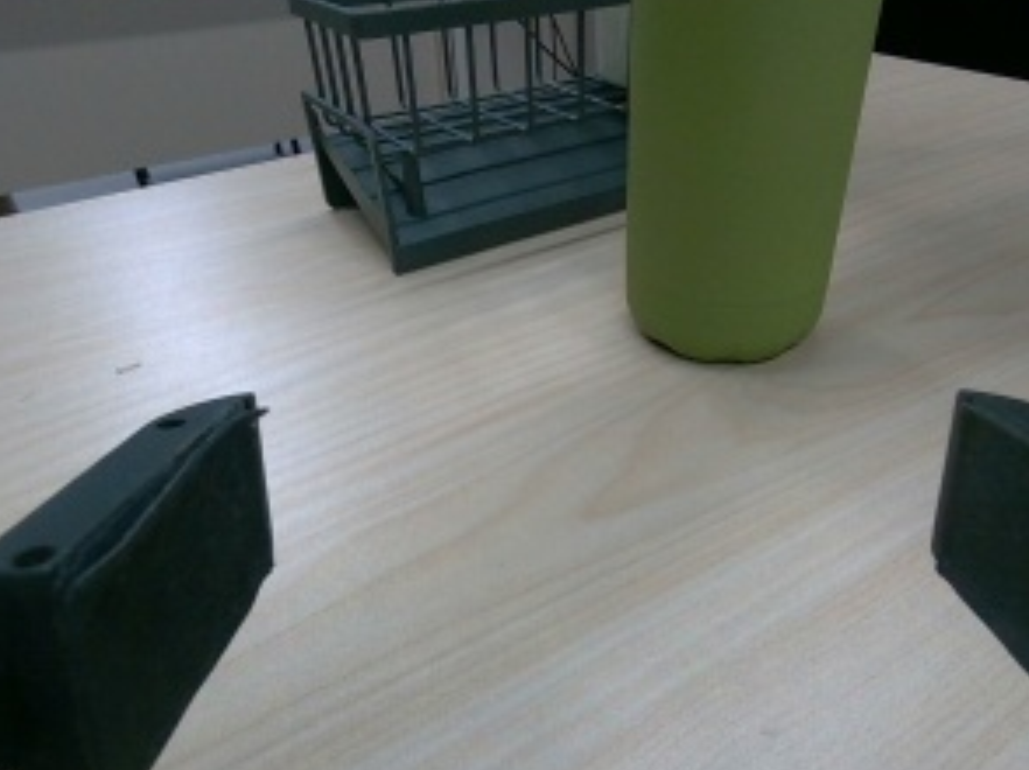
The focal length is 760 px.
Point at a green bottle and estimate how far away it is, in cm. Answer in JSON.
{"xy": [750, 15], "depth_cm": 19.5}
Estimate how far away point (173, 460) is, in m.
0.075
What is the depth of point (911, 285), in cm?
30.3
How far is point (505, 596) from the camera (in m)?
0.180
